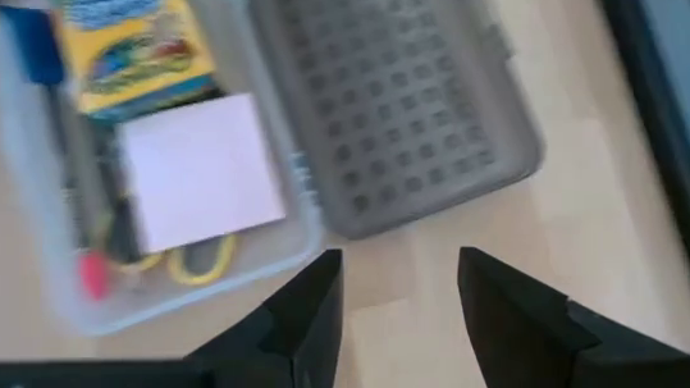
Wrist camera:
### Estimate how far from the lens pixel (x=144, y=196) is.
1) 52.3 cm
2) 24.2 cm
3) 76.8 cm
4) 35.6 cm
2

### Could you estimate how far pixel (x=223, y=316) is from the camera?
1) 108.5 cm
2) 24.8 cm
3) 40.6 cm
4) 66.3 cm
2

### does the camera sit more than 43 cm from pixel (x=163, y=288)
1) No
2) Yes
1

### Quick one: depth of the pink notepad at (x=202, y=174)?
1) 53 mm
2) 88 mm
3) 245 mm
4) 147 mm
3

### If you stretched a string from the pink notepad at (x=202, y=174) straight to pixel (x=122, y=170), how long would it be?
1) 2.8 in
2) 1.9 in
2

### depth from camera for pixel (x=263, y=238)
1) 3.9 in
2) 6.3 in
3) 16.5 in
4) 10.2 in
4

